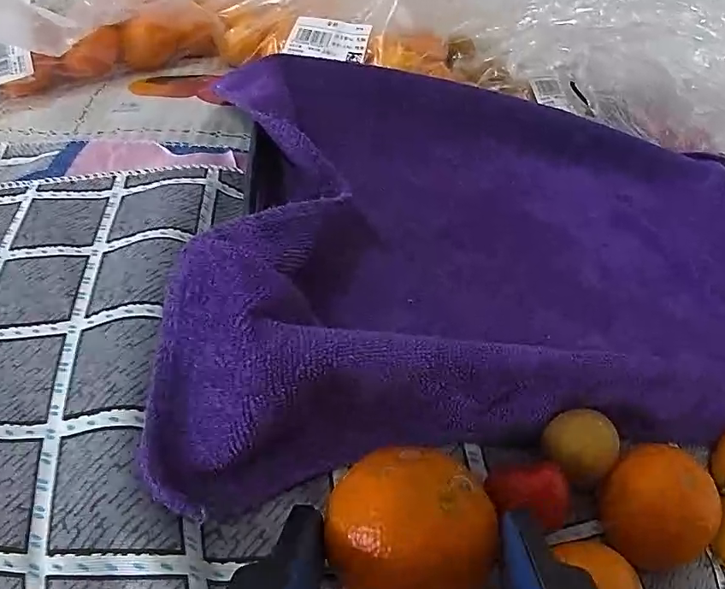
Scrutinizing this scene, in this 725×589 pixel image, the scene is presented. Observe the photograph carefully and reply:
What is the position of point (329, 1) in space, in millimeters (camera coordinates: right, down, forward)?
(-26, -203, 320)

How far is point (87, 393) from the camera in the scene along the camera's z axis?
0.132m

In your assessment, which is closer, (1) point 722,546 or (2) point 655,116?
(1) point 722,546

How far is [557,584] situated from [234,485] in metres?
0.080

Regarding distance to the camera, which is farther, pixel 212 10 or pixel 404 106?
pixel 212 10

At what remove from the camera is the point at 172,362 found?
0.125 metres

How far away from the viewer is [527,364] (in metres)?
0.134

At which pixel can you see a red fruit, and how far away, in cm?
[530, 491], 12.3 cm

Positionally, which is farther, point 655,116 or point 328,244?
point 655,116

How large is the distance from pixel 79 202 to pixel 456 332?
0.534ft

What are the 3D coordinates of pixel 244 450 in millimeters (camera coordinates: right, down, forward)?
(-29, 36, 119)

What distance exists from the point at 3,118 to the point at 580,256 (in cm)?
32.4

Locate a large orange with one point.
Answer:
(410,542)

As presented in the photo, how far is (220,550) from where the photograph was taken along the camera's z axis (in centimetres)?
11.3

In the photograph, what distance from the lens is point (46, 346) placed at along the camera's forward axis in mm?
143

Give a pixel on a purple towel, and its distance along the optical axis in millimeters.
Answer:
[505, 271], 213 millimeters

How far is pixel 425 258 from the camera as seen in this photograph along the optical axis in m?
0.207

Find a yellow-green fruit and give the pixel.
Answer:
[581, 444]

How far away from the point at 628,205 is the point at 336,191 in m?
0.196

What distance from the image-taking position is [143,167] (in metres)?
0.222

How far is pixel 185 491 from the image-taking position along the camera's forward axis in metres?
0.114
